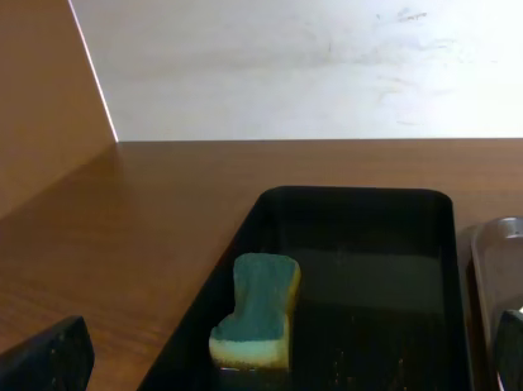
1. Tell me: left or right, which way does the sponge have to move in this photo to be in line with the gripper?
1) right
2) left
1)
2. In the photo, is the sponge further right or further left than the narrow black tray near (380,362)?
1) right
2) left
2)
